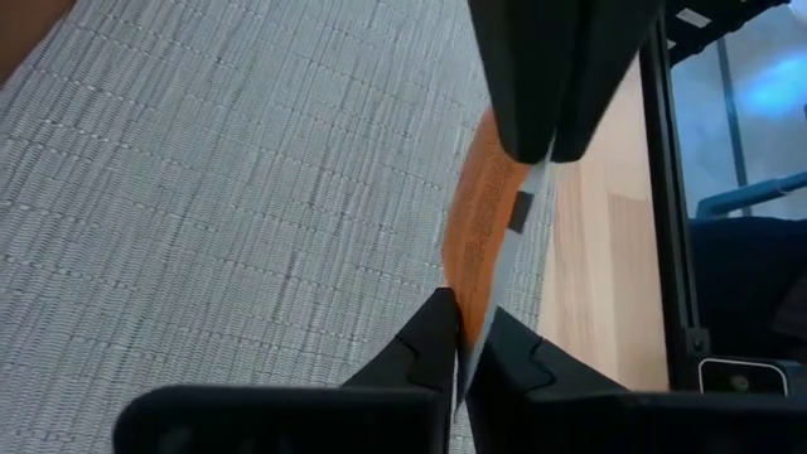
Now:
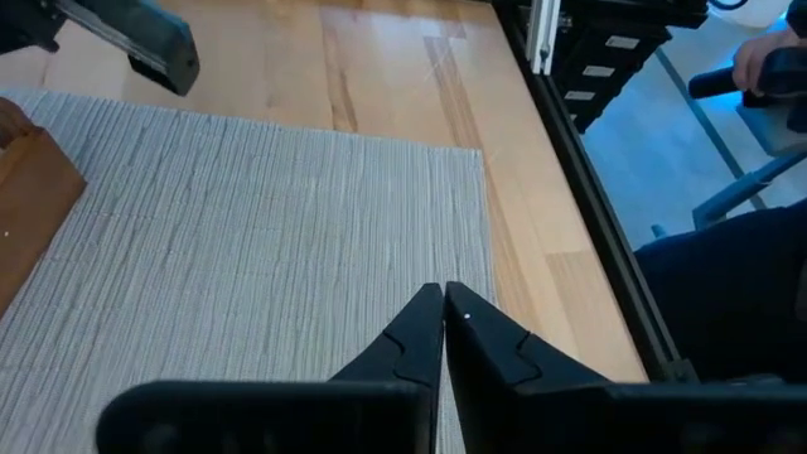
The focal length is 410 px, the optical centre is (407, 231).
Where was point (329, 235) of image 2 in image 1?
[403, 101]
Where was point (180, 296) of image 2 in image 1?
[230, 118]
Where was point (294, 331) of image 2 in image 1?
[348, 194]
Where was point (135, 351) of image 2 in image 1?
[171, 164]
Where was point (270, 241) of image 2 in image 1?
[338, 87]
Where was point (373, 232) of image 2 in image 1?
[449, 114]
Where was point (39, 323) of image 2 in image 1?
[61, 97]
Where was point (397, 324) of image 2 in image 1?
on the gripper
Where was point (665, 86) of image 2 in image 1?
[711, 70]
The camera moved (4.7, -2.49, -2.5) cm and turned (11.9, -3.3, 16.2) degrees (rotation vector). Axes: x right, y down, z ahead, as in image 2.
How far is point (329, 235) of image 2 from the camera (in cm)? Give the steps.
Same point in image 1: (403, 101)
Lens distortion: small
With the camera's turn undone = (403, 101) rotated by (-11.9, 3.3, -16.2) degrees = (403, 192)
Shift in x = 403 - 329 = 74 px
Pixels from centre = 403 - 407 = -4 px
Depth = (focal length * move right - pixels from centre * move ahead) / shift = (410 * 4.7 - (-4) * (-2.5)) / 74 = (1927 - 10) / 74 = 1917 / 74 = 25.9 cm
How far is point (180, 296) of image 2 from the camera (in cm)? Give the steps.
Same point in image 1: (230, 118)
Lens distortion: small
With the camera's turn undone = (230, 118) rotated by (-11.9, 3.3, -16.2) degrees = (249, 254)
Shift in x = 249 - 180 = 69 px
Pixels from centre = 249 - 407 = -158 px
Depth = (focal length * move right - pixels from centre * move ahead) / shift = (410 * 4.7 - (-158) * (-2.5)) / 69 = (1927 - 395) / 69 = 1532 / 69 = 22.2 cm
